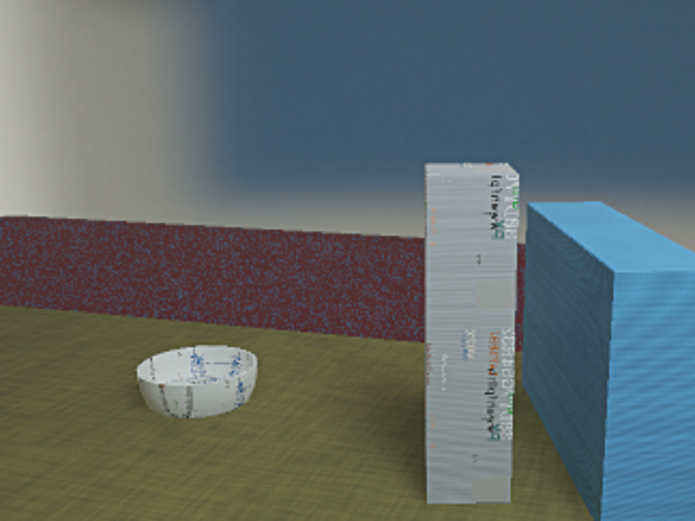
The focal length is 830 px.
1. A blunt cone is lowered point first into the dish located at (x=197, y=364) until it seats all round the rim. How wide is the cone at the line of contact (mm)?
About 86 millimetres.
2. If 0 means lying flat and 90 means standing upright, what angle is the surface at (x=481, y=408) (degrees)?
About 90 deg.
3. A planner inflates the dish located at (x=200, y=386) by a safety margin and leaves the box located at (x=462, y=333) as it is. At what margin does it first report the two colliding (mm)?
About 167 millimetres.
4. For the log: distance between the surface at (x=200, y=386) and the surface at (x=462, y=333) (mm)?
About 235 millimetres.
